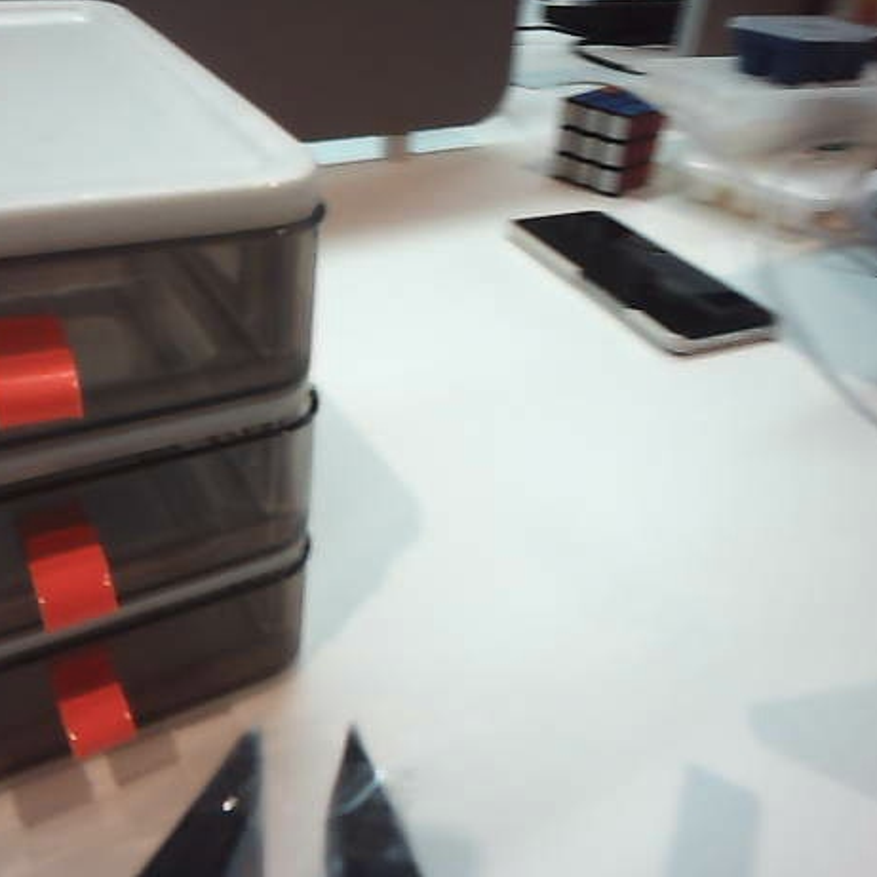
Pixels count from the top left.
Is the gripper going to be short of the flat dark phone @ (640,278) even after moving 20 centimeters in the direction it points? yes
how far is the flat dark phone @ (640,278) off the gripper centerline, left or right, in cm? Digits only. Positive means right. 15.0
